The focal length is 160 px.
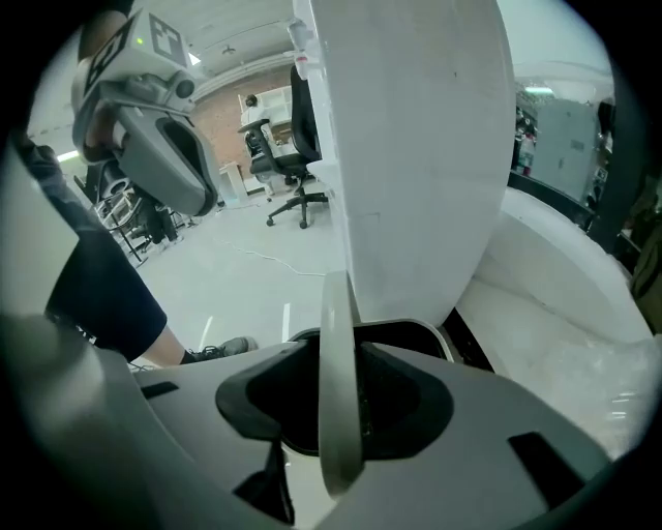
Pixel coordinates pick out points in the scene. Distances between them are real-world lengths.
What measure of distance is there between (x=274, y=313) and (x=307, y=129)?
1.120 metres

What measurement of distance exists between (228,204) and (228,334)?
9.294 feet

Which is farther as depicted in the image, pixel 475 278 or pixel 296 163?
pixel 296 163

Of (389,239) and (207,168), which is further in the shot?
(389,239)

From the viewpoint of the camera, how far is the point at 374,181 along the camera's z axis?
156mm

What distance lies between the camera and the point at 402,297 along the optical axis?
0.979ft

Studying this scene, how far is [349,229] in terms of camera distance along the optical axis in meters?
0.191

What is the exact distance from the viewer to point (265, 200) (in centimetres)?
207.9

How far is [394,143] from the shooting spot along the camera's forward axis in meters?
0.130

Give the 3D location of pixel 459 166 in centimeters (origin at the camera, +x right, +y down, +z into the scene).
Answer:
(15.9, -12.9, 14.4)

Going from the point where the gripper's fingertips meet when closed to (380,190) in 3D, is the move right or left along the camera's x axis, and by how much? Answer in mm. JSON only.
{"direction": "right", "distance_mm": 59}

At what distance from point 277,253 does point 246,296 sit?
350mm

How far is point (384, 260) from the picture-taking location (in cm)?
22.9

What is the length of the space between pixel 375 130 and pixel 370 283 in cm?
21.2

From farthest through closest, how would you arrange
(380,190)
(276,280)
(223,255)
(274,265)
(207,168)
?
(223,255) > (274,265) > (276,280) > (380,190) > (207,168)

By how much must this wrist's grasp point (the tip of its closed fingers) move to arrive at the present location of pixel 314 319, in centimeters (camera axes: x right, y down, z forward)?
(-6.6, 14.2, 46.6)

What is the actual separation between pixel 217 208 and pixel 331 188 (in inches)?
128.07

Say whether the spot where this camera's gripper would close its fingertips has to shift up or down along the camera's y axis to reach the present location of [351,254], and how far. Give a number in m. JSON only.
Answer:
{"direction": "up", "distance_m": 0.073}

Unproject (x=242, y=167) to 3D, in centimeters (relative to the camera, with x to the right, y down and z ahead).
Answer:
(-162.5, -178.9, 224.2)

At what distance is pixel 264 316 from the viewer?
24.01 inches

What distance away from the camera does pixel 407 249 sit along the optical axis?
0.222 meters

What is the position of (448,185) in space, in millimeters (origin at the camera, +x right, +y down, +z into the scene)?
(148, -107, 161)

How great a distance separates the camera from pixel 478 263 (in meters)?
0.270

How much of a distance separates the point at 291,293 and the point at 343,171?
61.7 cm

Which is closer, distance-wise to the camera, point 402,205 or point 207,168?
point 207,168

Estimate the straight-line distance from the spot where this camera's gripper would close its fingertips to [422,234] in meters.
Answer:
0.197

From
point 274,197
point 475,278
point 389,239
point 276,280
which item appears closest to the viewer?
point 389,239
